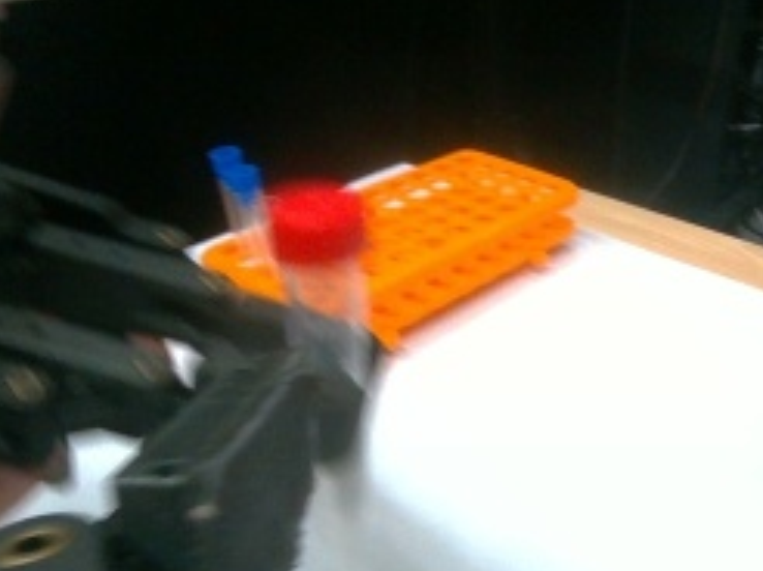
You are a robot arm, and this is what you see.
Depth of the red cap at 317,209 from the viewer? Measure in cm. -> 13.1 centimeters
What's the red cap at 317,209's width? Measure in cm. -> 1.7 centimeters
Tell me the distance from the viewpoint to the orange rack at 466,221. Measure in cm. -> 44.9 centimeters
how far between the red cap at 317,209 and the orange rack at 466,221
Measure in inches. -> 12.8 inches
